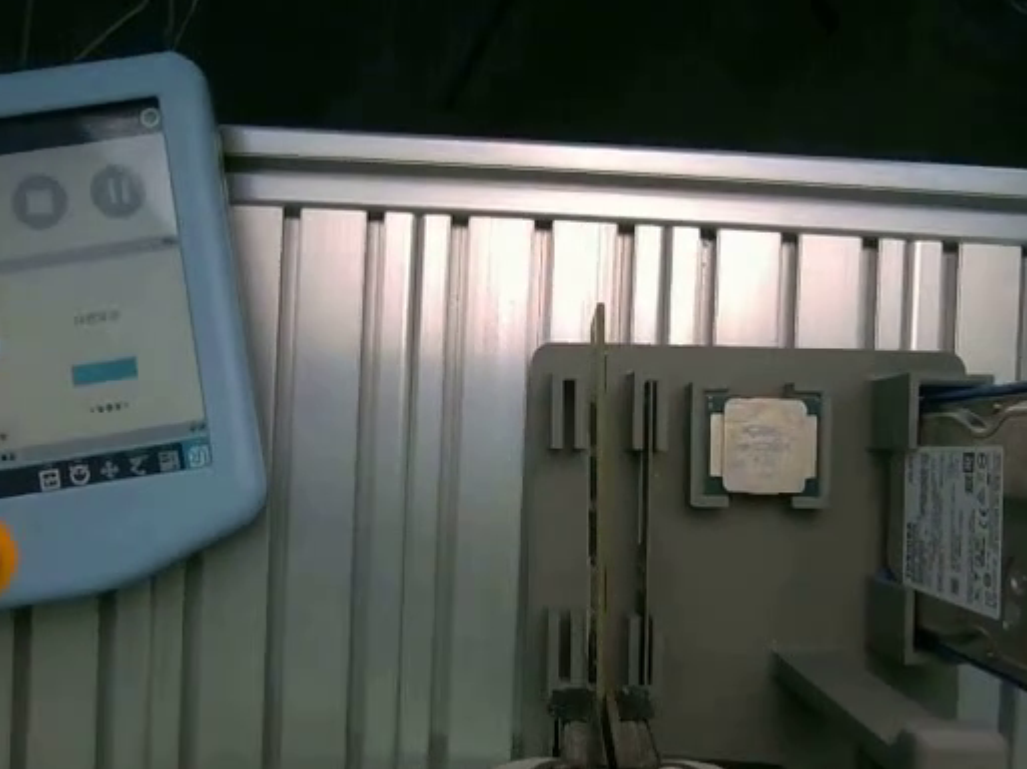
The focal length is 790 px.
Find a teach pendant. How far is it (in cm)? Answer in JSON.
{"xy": [57, 323], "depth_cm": 34.1}
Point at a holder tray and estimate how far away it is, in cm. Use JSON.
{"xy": [675, 605], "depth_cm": 37.1}
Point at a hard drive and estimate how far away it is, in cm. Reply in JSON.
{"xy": [1025, 533], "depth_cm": 26.4}
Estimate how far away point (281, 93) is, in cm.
118.4
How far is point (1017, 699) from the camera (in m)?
0.385
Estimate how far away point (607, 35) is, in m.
1.182
